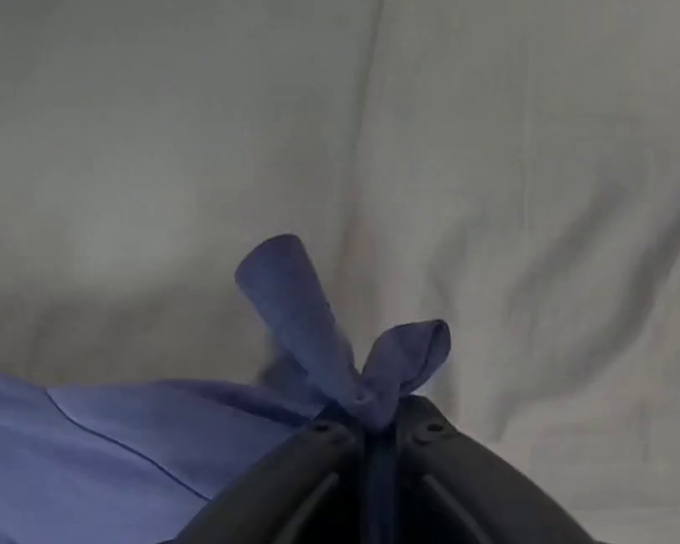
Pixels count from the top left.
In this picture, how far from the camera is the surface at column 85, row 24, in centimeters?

42.3 centimeters.

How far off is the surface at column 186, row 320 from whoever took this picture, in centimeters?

28.5 centimeters.

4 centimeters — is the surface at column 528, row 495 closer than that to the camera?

No.

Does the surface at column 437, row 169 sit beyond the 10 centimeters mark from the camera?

Yes.

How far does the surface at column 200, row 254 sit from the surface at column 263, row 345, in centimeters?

7.4 centimeters.

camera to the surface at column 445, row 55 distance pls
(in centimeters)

29.8 centimeters.

